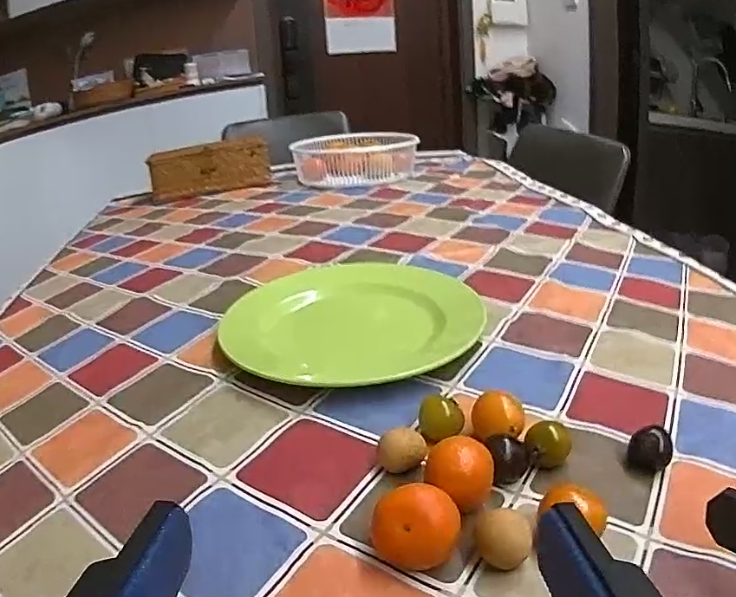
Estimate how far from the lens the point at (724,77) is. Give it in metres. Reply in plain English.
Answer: Roughly 2.429 m from the viewpoint.
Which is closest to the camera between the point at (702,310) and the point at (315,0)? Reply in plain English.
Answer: The point at (702,310) is closest.
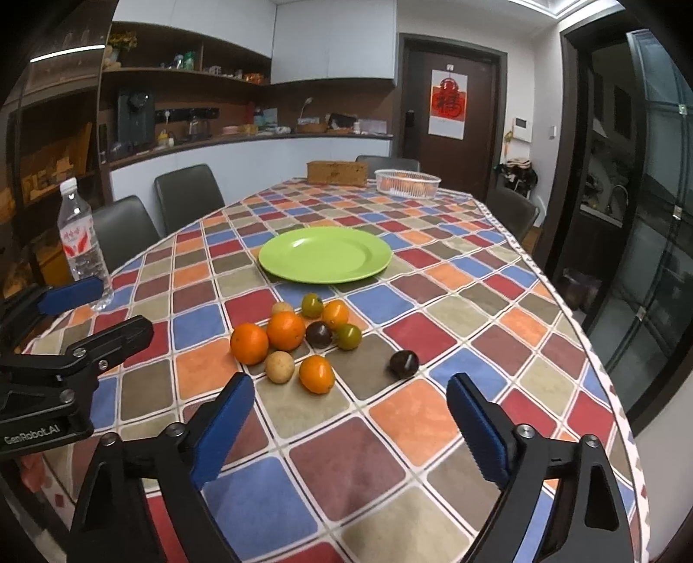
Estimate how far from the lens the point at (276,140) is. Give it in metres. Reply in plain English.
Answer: Roughly 1.795 m from the viewpoint.
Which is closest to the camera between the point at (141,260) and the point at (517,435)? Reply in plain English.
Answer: The point at (517,435) is closest.
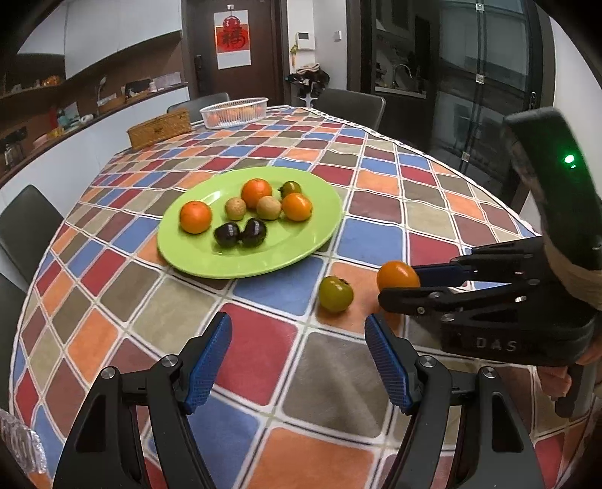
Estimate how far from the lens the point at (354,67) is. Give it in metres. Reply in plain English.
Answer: Roughly 1.377 m from the viewpoint.
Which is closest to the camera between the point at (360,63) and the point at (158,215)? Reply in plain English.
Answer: The point at (158,215) is closest.
